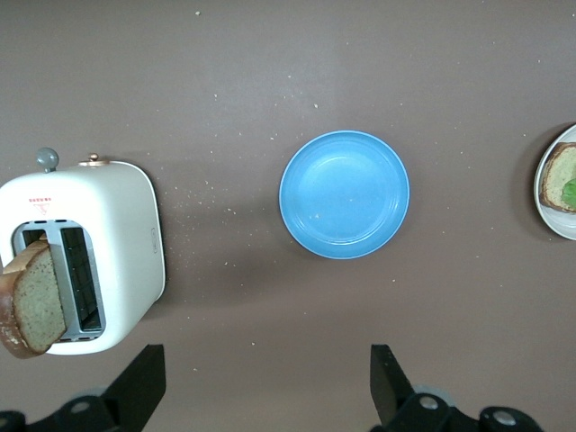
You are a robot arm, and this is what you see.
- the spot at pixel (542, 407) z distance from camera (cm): 66.2
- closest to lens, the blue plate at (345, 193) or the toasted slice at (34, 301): toasted slice
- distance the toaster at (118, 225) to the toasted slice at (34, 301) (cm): 11.2
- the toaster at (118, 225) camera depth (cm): 40.7
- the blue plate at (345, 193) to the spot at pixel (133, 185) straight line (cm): 30.7
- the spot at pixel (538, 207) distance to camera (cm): 55.4
